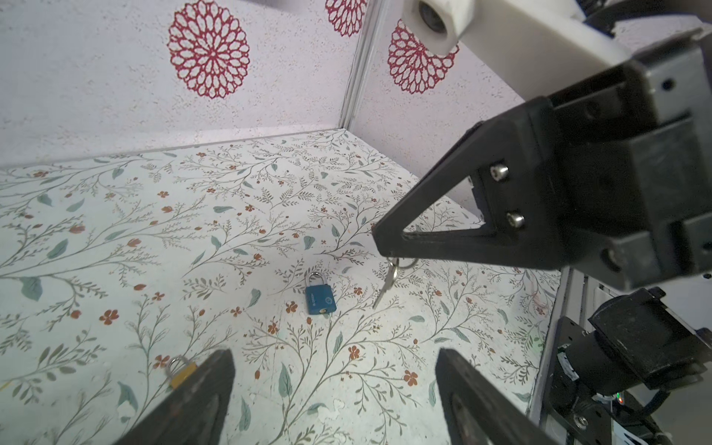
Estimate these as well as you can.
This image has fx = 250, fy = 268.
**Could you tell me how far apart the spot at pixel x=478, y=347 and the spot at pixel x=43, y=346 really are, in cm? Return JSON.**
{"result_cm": 51.0}

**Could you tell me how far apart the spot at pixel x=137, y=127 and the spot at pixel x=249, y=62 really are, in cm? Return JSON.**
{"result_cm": 27.7}

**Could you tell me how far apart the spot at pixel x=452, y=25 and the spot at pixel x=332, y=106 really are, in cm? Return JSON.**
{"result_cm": 79.8}

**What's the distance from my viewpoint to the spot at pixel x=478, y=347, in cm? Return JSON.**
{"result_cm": 36.2}

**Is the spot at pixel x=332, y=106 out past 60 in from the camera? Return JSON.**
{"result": false}

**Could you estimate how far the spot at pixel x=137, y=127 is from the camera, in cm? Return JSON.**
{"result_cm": 51.2}

